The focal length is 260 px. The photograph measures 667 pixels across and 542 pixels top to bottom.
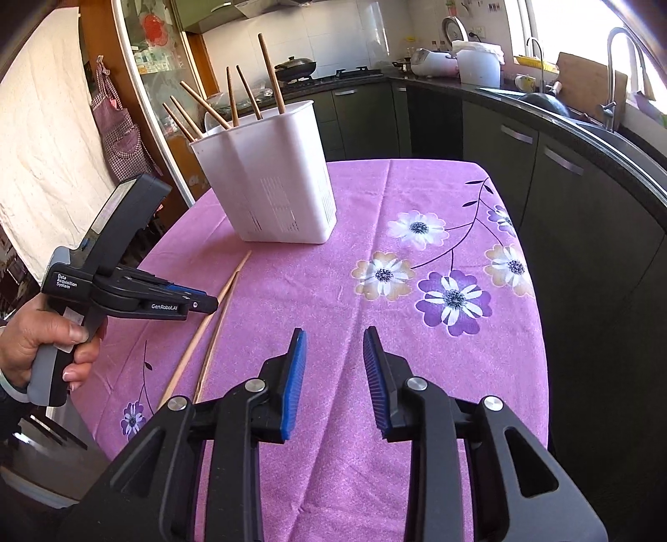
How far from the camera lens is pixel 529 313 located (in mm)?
179

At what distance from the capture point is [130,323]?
281 mm

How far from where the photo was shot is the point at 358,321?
8.62 inches

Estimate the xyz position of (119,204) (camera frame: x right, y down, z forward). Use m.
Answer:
(-0.141, -0.047, 0.123)

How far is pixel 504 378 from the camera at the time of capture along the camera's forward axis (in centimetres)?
15.1

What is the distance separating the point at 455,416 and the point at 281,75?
6.439 ft

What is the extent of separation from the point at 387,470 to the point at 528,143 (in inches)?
28.88

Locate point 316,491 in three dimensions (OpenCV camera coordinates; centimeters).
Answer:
(-1.0, 14.6, 12.8)

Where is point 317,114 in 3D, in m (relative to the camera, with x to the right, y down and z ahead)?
(-0.087, -1.051, 1.441)

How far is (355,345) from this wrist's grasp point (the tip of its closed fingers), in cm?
7.9

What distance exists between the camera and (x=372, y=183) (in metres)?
0.381

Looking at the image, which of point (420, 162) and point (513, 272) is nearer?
point (513, 272)

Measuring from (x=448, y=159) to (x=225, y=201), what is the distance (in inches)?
41.01

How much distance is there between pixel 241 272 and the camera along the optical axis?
0.299m

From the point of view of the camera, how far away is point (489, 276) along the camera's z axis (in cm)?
21.7

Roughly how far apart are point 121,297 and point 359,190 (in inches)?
13.19

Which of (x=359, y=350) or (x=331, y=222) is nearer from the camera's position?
(x=359, y=350)

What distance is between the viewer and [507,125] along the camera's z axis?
50.3cm

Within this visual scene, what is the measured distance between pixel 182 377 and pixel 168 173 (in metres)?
1.271

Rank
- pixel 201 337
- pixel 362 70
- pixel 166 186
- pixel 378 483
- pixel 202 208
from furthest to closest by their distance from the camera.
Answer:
pixel 362 70 → pixel 202 208 → pixel 201 337 → pixel 166 186 → pixel 378 483

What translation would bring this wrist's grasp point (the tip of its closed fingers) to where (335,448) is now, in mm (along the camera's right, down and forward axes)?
(2, 83, 19)

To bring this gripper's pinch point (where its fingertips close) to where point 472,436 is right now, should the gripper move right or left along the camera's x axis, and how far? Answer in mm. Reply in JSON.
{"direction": "right", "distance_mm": 45}

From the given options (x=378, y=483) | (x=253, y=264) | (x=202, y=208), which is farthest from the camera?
(x=202, y=208)

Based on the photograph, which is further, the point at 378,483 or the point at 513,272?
the point at 513,272

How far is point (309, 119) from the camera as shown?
209mm

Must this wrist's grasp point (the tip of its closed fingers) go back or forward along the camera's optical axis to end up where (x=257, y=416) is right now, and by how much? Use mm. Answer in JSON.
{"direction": "back", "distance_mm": 62}

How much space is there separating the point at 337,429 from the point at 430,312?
0.402 feet
